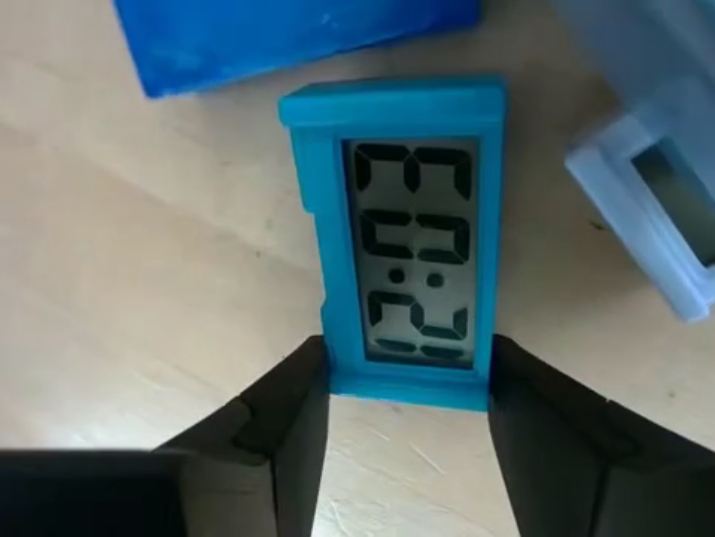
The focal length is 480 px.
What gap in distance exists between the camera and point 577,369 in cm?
10.5

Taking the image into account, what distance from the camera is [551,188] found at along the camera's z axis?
3.65 inches

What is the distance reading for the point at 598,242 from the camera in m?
0.10

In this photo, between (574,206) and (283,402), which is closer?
(283,402)

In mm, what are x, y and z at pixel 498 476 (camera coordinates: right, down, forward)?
(37, 54, 124)

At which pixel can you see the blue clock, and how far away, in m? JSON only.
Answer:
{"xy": [408, 240], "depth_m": 0.085}

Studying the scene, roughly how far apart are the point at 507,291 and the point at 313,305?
46 millimetres

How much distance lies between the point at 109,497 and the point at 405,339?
64 millimetres

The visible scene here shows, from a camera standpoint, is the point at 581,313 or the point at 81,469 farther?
the point at 581,313

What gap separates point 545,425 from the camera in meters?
0.07

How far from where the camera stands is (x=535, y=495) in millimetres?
78

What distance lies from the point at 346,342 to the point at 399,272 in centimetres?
1.8

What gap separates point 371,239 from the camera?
0.09 meters

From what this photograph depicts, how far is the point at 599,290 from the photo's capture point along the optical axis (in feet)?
0.32

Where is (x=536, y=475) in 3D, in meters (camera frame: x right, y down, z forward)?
(0.029, 0.033, 0.077)

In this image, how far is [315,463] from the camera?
83mm

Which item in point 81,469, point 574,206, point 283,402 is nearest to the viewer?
point 81,469
